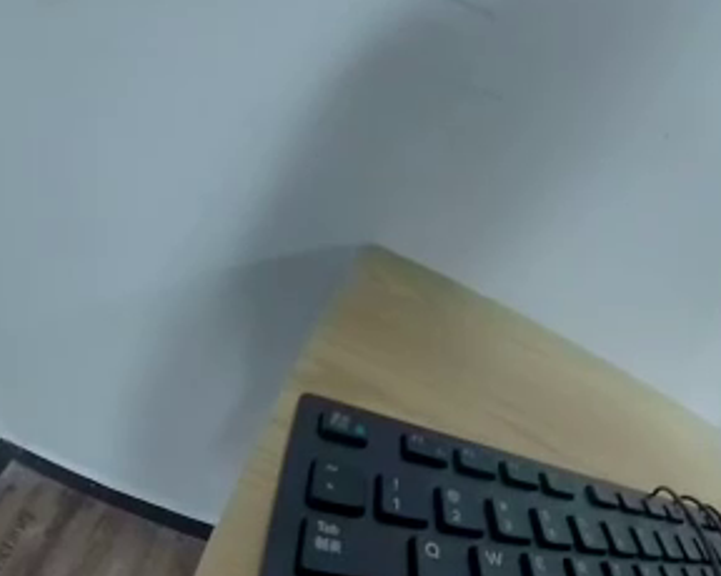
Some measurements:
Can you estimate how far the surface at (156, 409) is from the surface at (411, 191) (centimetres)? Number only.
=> 48.8
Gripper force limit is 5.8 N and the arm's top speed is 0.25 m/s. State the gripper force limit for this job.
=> 5.8 N.
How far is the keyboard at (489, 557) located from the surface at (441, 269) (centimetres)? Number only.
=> 32.5
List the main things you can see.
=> I can see a black keyboard with a cable on a light wooden table, a pale wall, and a strip of brown floor.
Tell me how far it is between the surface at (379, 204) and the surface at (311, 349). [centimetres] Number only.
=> 20.1
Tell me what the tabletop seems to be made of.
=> It seems to be made of light-colored wood or a wood-look laminate.
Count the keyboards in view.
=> There is one keyboard.
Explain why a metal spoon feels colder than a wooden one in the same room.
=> Metal conducts heat away from your hand faster than wood does, so it feels colder even at the same temperature.
